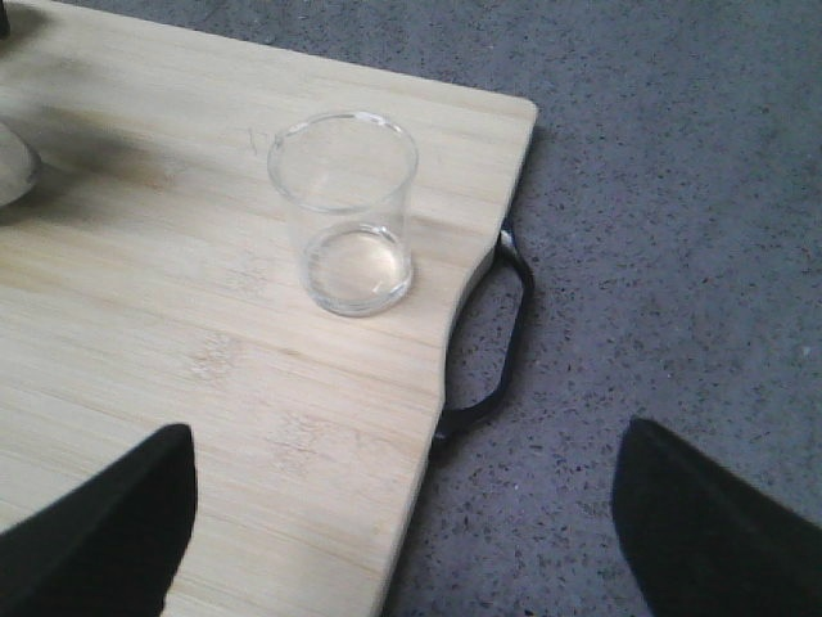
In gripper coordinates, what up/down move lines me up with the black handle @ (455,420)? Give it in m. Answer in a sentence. The gripper's vertical error to the black handle @ (455,420), expressed in its own frame, is 0.048 metres down.
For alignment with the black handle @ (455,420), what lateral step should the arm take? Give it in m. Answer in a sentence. The TCP must translate sideways to align with the black handle @ (455,420), by 0.014 metres to the right.
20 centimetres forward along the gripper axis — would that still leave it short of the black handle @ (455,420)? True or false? False
